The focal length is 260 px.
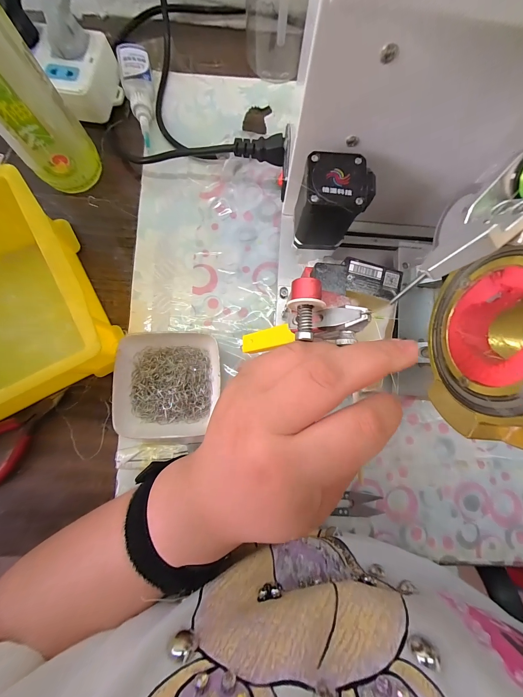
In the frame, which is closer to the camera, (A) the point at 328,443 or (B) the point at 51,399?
(A) the point at 328,443

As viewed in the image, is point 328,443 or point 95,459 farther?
point 95,459

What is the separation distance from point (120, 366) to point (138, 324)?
0.174ft

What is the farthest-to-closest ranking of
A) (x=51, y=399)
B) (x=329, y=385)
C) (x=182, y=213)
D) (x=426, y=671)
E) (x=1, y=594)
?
(x=182, y=213), (x=51, y=399), (x=1, y=594), (x=426, y=671), (x=329, y=385)

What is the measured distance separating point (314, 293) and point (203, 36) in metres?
0.414

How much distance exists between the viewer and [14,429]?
25.2 centimetres

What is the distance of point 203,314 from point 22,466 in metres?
0.228

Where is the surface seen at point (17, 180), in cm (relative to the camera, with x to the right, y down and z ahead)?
(-19.9, -13.7, 21.5)

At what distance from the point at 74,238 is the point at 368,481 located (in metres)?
0.396

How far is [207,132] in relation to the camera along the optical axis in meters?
0.307

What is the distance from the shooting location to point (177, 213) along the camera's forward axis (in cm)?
29.5

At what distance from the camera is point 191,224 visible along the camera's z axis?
0.293m

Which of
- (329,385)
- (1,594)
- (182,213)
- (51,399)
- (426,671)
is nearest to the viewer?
(329,385)

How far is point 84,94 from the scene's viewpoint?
0.866 feet

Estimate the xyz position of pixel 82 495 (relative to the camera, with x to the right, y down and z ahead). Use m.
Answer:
(-0.179, 0.146, 0.263)

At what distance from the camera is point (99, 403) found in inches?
10.40

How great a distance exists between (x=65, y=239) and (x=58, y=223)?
0.055 feet

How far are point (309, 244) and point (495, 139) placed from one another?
140mm

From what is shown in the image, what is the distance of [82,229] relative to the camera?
0.289 meters

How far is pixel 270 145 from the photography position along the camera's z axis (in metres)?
0.247

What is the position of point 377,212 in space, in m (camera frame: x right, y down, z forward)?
(0.116, -0.137, 0.265)

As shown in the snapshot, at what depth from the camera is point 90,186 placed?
0.286 m

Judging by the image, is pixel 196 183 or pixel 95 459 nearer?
pixel 95 459
